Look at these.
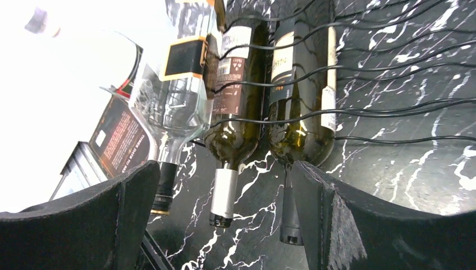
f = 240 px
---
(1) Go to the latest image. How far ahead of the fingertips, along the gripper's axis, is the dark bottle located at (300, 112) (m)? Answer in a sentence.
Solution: Along where the gripper points, the separation between its tips and the dark bottle located at (300, 112) is 0.098 meters.
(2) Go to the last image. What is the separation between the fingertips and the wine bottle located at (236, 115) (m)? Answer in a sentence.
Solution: The gap from the gripper tips to the wine bottle located at (236, 115) is around 0.152 meters.
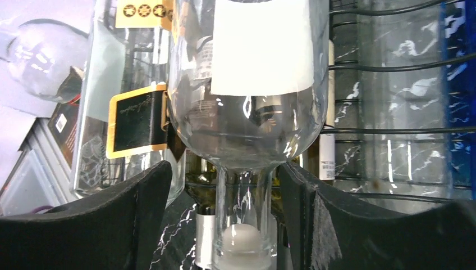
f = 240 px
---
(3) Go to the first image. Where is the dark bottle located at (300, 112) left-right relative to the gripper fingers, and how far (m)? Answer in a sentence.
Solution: The side offset from the fingertips to the dark bottle located at (300, 112) works out to 0.073 meters right.
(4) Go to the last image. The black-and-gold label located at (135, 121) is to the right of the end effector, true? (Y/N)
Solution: N.
